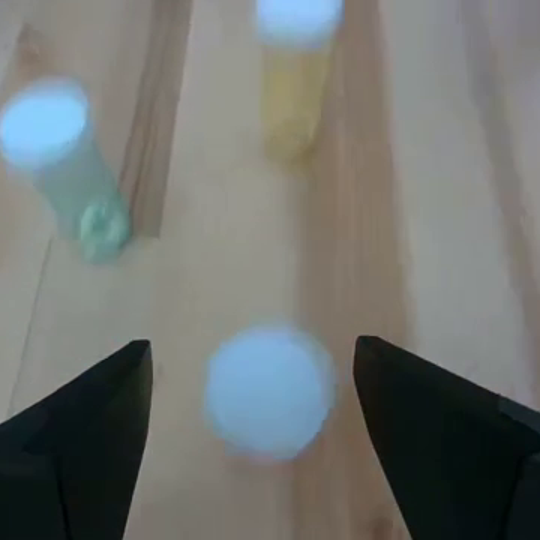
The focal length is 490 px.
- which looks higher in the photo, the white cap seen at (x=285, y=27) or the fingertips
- The white cap seen at (x=285, y=27) is higher in the photo.
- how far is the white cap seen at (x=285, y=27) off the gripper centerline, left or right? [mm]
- Around 14 millimetres to the right.
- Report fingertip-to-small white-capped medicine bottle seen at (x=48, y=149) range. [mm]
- The fingertips are 79 millimetres from the small white-capped medicine bottle seen at (x=48, y=149).
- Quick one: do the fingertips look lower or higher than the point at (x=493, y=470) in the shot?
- In the shot, the fingertips appear higher than the point at (x=493, y=470).
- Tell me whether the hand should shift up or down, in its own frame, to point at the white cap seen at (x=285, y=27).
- For pointing at the white cap seen at (x=285, y=27), the required vertical shift in the gripper's own frame is up.
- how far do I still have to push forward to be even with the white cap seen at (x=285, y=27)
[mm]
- Still 67 millimetres.
